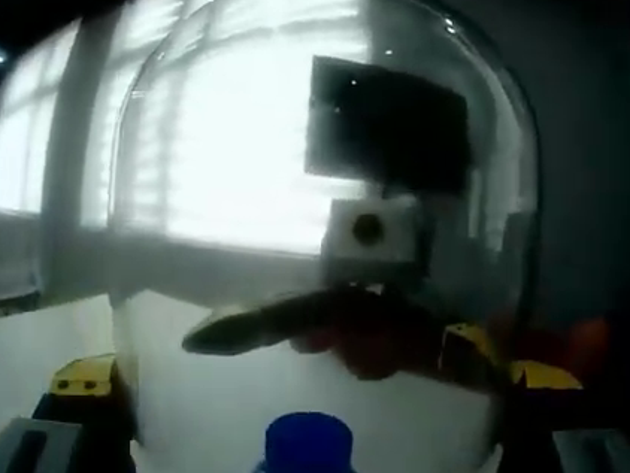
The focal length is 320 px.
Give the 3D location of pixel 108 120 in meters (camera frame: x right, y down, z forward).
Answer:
(-1.375, -0.761, 1.657)

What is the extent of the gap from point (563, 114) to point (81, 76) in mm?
3180

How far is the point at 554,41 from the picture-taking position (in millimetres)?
950

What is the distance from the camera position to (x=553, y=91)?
97.9 cm

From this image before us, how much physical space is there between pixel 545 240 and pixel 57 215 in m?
2.976

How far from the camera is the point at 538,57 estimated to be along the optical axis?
991mm

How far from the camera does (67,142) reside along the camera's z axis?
1780mm

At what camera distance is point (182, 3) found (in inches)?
60.45

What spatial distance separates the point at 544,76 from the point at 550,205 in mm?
589

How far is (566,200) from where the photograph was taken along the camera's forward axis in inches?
38.46

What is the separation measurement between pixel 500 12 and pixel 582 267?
1.237m

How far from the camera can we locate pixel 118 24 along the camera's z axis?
1.697 metres

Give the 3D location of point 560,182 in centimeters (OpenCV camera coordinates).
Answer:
(100.4, -21.3, 98.7)

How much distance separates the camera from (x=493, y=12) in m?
1.049

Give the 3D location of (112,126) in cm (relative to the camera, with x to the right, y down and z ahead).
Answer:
(-131.4, -70.6, 164.5)

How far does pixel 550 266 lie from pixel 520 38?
1.045 metres

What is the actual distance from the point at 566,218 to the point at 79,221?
2.726 metres

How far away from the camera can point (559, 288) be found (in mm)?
986
